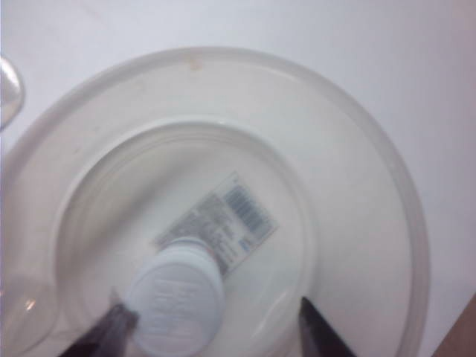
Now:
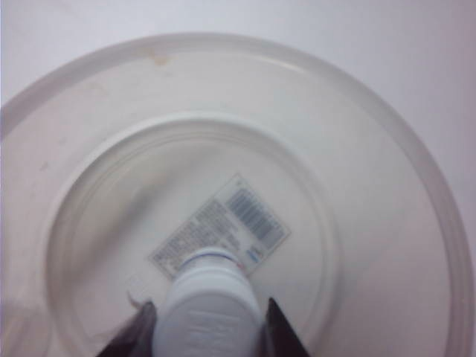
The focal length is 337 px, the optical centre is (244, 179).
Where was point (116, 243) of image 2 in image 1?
[124, 228]
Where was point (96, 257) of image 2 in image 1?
[104, 240]
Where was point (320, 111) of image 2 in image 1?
[306, 123]
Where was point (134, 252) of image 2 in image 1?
[140, 237]
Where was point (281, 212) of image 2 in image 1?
[270, 208]
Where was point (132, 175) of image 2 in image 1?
[141, 167]
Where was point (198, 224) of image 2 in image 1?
[198, 214]
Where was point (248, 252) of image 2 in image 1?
[240, 242]
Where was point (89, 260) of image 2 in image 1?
[98, 242]
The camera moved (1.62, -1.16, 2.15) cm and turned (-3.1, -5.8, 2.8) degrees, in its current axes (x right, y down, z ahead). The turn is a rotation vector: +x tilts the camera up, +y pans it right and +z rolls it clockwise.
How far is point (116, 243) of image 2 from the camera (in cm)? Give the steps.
Match in image 1: (124, 228)
Lens distortion: small
Corrected for the turn = (124, 228) rotated by (3.1, 5.8, -2.8) degrees = (164, 213)
Shift in x = 164 − 116 = 48 px
Pixels from centre = 164 − 244 = -80 px
Depth = (focal length × move right − pixels from centre × move ahead) ÷ shift = (337 × 1.62 − (-80) × 2.15) ÷ 48 = (545.94 − (-172)) ÷ 48 = 717.94 ÷ 48 = 15.0 cm
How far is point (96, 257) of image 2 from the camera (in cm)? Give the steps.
Match in image 1: (104, 240)
Lens distortion: small
Corrected for the turn = (104, 240) rotated by (3.1, 5.8, -2.8) degrees = (146, 225)
Shift in x = 146 − 96 = 50 px
Pixels from centre = 146 − 244 = -98 px
Depth = (focal length × move right − pixels from centre × move ahead) ÷ shift = (337 × 1.62 − (-98) × 2.15) ÷ 50 = (545.94 − (-210.7)) ÷ 50 = 756.64 ÷ 50 = 15.1 cm
